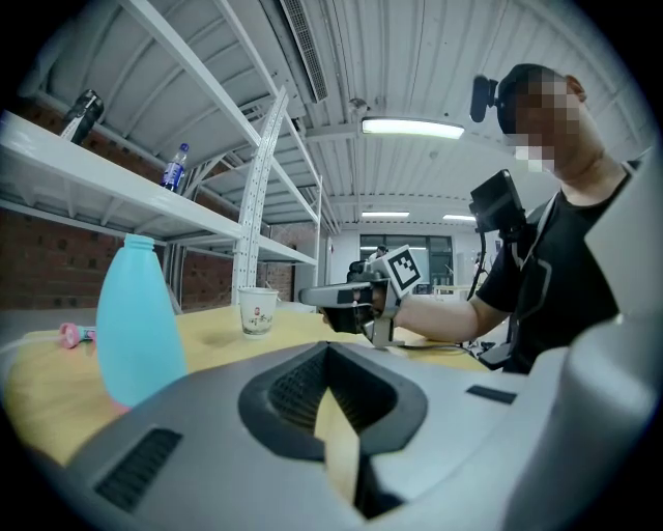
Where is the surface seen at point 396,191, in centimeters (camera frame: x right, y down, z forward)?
(151.2, -170.4, 323.0)

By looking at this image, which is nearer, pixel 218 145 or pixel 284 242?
pixel 218 145

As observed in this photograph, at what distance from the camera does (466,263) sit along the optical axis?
387.1 cm

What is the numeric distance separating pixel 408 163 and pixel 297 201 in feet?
7.942

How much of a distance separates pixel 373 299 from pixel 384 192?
12.233 ft

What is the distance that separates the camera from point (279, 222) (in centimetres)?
155.4

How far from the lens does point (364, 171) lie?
8.740 feet

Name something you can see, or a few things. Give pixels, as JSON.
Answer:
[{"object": "bottle", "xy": [139, 326]}]

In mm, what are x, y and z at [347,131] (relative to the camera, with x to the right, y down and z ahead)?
(221, -1707, 1619)

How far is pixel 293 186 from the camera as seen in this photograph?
36.23 inches

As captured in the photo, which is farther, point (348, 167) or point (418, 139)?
point (348, 167)

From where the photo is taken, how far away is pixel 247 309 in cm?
24.8

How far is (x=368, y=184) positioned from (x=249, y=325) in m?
3.483

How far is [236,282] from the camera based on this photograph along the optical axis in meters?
0.494

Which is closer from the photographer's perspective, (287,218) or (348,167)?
(287,218)

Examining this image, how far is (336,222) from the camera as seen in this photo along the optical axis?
171.12 inches

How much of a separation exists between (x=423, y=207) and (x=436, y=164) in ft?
5.294

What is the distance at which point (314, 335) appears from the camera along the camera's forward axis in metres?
0.311
